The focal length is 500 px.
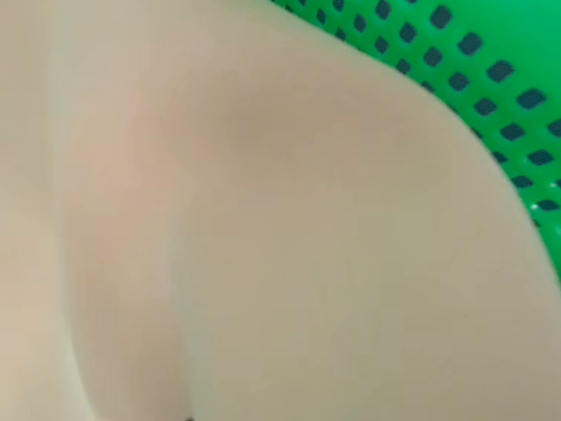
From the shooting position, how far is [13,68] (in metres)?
0.167

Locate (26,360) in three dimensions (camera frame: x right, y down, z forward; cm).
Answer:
(-8.8, 4.8, 16.8)

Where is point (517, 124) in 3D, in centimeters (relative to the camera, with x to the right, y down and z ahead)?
(5.2, -1.8, 11.6)

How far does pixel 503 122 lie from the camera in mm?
117

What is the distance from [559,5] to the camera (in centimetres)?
9.0

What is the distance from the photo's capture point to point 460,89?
0.119 m

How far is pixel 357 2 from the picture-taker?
124mm

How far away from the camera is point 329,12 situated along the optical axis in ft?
0.449

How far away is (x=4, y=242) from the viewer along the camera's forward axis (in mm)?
170

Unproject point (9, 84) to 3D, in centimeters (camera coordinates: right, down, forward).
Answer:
(-9.7, -4.2, 16.8)

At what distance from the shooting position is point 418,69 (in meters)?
0.124

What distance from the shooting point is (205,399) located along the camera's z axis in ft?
0.279
